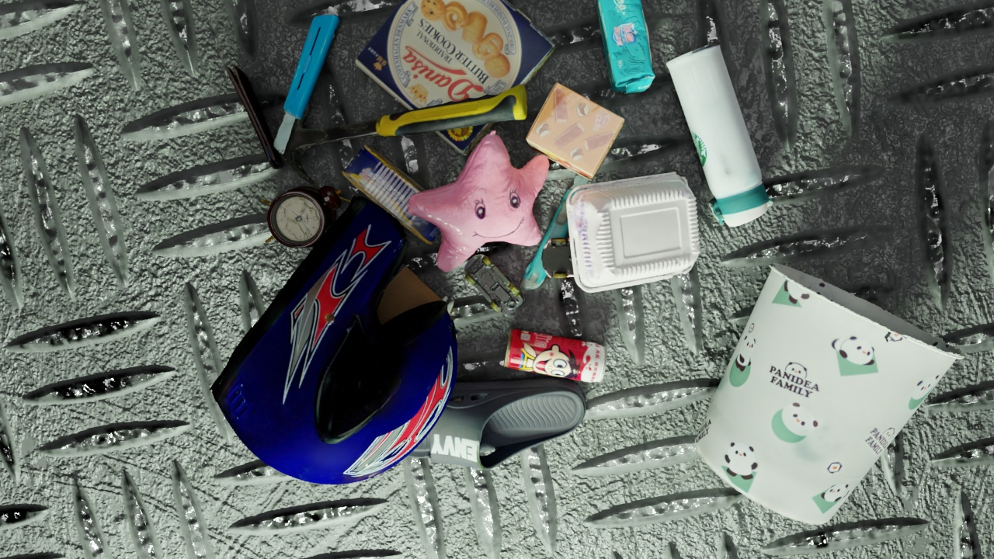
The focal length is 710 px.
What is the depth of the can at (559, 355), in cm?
95.8
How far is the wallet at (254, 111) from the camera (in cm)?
90.1
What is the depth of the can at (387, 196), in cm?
92.0
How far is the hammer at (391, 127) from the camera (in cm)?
86.7
